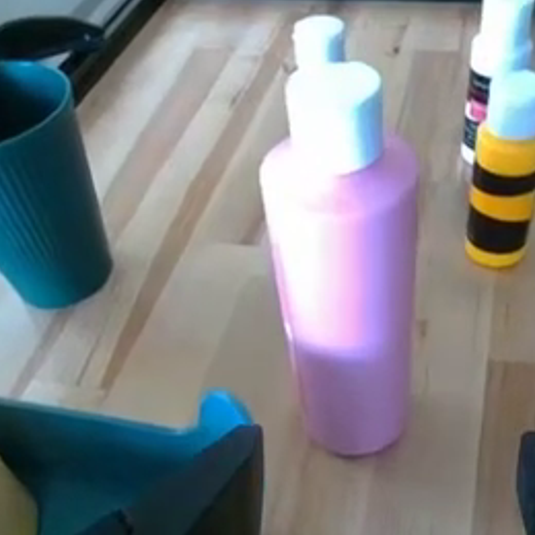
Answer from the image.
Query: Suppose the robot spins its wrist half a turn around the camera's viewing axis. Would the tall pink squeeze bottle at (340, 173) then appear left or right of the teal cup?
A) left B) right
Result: A
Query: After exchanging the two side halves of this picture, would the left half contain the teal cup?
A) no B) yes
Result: A
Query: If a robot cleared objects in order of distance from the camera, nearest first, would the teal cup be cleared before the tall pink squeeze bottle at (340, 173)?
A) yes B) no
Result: B
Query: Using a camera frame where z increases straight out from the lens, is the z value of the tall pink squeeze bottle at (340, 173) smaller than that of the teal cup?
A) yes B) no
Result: A
